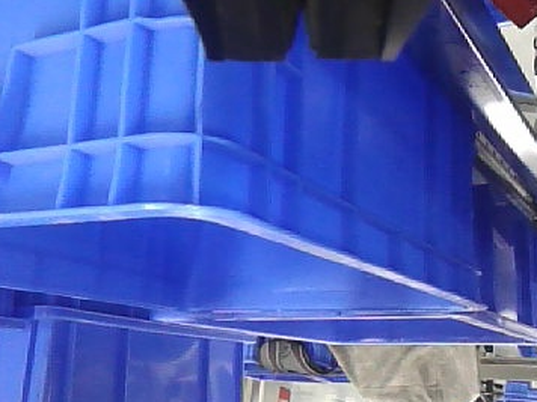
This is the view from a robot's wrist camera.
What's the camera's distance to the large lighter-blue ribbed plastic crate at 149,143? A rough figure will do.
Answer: The camera depth at the large lighter-blue ribbed plastic crate at 149,143 is 0.31 metres.
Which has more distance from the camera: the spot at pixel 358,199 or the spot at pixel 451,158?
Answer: Comparing the spot at pixel 358,199 and the spot at pixel 451,158, the more distant object is the spot at pixel 451,158.
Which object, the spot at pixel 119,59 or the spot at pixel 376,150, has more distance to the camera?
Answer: Comparing the spot at pixel 119,59 with the spot at pixel 376,150, the object at greater depth is the spot at pixel 376,150.
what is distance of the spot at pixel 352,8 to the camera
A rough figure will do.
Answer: From the viewpoint of this photo, the spot at pixel 352,8 is 0.10 metres away.
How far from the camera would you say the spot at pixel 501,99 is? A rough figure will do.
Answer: From where the picture was taken, the spot at pixel 501,99 is about 0.59 metres away.
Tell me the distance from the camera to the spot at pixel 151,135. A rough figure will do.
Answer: The camera is separated from the spot at pixel 151,135 by 0.30 metres.
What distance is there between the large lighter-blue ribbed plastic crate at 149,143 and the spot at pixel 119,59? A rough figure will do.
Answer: The 3D distance between the large lighter-blue ribbed plastic crate at 149,143 and the spot at pixel 119,59 comes to 0.05 metres.
